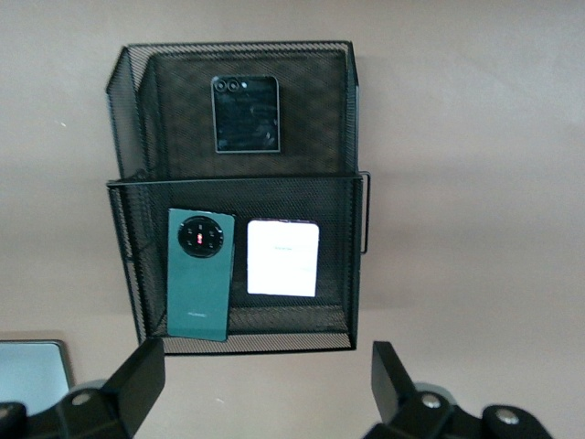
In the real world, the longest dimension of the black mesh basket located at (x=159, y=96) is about 36.9 centimetres.
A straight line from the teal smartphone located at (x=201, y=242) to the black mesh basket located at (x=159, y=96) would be 21.5 centimetres long.
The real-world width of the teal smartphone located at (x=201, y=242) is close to 6.9 centimetres.
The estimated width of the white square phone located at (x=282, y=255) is 7.4 centimetres.
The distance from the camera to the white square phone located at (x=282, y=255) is 37.4 centimetres.
